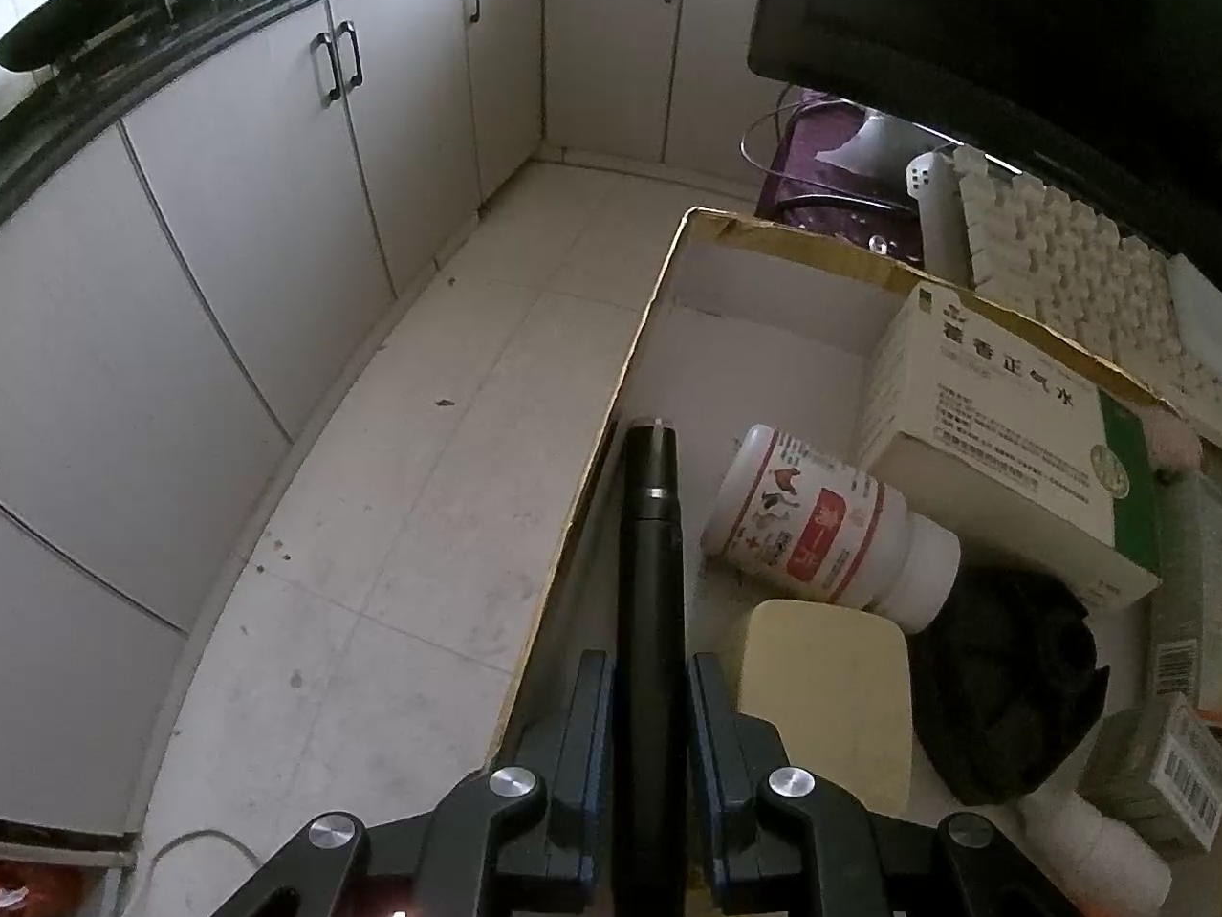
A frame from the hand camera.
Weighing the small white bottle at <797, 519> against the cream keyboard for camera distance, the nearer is the small white bottle.
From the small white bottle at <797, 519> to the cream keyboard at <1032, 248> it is 21 cm.
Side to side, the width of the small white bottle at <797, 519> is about 3 cm.
